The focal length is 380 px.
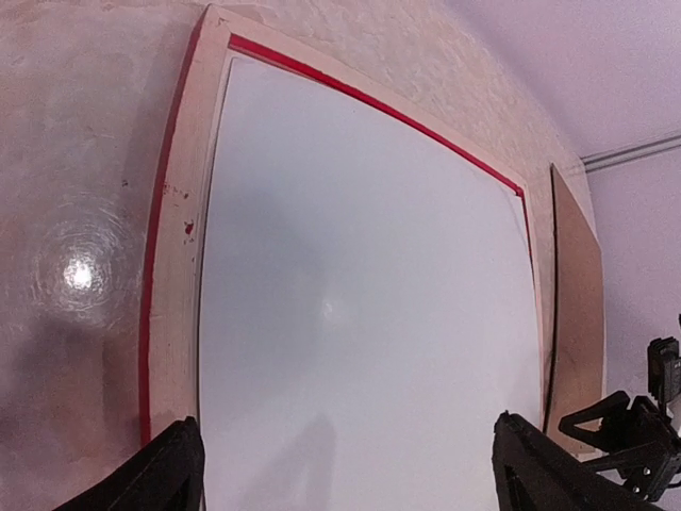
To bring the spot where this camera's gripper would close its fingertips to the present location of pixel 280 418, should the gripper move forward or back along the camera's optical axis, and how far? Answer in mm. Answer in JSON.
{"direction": "forward", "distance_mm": 56}

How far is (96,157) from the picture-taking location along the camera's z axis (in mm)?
126

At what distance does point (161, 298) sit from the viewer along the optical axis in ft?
0.40

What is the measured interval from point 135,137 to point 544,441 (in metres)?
0.18

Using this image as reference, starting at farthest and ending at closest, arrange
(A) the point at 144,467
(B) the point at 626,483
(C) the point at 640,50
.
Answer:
(C) the point at 640,50
(B) the point at 626,483
(A) the point at 144,467

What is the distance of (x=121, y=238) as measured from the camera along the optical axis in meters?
0.13

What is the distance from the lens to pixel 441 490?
20.8cm

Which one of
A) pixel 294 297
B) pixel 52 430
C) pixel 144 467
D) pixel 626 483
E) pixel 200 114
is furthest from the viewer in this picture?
pixel 626 483

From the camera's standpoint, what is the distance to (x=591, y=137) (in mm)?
645

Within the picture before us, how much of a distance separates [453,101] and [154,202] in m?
0.28

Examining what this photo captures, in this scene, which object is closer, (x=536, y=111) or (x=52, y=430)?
(x=52, y=430)

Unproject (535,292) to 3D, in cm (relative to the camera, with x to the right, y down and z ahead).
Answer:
(19.7, 3.7, 34.7)

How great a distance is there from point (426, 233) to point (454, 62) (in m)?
0.23

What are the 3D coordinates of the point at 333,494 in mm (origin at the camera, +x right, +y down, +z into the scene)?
(-4, 116, 158)

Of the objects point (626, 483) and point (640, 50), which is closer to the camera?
point (626, 483)

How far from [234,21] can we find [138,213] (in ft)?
0.35

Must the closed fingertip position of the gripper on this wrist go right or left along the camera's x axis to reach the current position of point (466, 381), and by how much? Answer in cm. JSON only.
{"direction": "right", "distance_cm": 8.6}

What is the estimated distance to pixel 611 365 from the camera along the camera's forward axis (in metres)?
0.65

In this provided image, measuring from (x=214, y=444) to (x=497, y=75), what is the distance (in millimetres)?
498

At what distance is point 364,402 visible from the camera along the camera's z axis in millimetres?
182

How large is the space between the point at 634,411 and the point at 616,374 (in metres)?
0.48

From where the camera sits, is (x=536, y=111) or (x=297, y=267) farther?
(x=536, y=111)

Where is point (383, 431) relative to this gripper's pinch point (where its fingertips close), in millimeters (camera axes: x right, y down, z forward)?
(21, 43, 92)

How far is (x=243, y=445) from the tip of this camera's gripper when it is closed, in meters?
0.07

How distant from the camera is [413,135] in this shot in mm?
250

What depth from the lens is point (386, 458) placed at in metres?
0.18

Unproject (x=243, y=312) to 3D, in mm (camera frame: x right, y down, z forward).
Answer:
(-40, 23, 149)
